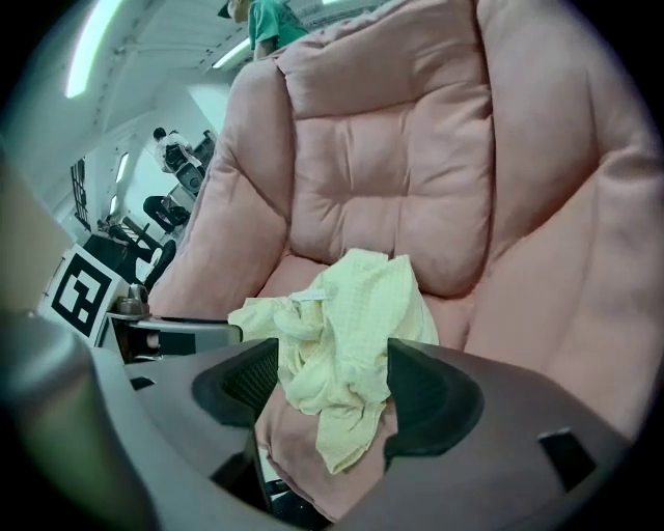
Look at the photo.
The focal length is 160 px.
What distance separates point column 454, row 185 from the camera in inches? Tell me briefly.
Point column 454, row 185 is at a depth of 6 inches.

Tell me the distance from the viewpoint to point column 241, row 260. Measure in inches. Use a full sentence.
From the viewpoint of this photo, point column 241, row 260 is 11 inches away.

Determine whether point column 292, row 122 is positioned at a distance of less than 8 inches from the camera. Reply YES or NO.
NO.

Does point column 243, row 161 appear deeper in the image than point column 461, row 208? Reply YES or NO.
YES.

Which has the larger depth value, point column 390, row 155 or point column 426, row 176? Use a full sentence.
Out of point column 390, row 155 and point column 426, row 176, the one further from the camera is point column 390, row 155.

